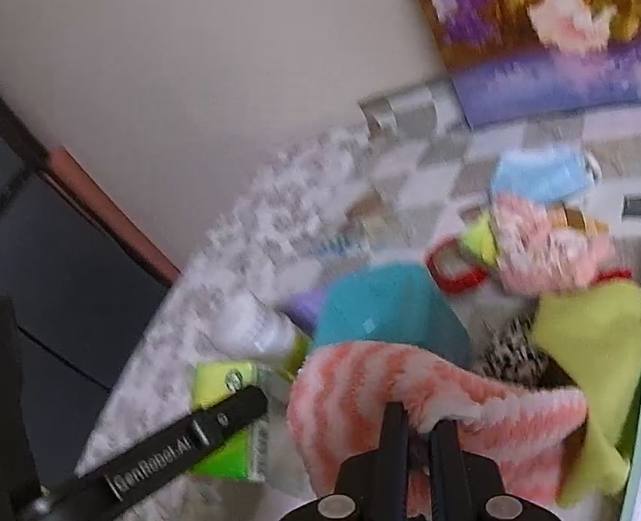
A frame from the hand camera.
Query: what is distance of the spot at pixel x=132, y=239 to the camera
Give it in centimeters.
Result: approximately 160.4 cm
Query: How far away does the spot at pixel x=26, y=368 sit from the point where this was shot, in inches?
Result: approximately 48.5 in
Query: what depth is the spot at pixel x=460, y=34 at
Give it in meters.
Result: approximately 0.442 m
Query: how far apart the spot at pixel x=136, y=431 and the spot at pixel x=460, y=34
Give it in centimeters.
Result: approximately 62.3 cm
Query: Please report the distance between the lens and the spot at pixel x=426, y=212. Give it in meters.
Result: approximately 0.460 m
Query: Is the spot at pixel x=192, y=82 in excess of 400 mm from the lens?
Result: yes
